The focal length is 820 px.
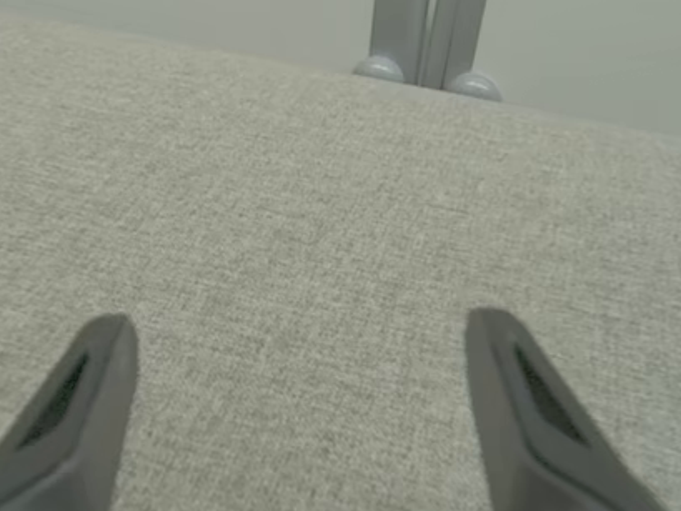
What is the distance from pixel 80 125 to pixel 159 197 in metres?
0.048

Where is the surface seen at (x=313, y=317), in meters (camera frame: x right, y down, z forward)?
(-0.006, 0.014, 0.178)

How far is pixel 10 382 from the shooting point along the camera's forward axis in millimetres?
154

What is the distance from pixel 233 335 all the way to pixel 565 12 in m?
0.448

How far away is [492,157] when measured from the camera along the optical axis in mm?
254

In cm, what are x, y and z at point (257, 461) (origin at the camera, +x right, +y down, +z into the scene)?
(-1.5, 3.7, 14.7)

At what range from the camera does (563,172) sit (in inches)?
9.77

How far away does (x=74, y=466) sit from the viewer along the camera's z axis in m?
0.079

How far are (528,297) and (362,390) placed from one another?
0.052m

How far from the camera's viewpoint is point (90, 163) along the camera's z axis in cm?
21.9

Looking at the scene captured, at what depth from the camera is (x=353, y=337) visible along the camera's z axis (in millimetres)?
175

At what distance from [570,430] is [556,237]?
0.131 m

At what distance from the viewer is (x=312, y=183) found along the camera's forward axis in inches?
8.76

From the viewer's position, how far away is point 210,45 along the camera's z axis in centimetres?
62.9

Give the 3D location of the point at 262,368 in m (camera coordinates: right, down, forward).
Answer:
(-0.016, 0.023, 0.164)

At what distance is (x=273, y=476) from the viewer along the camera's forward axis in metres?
0.145
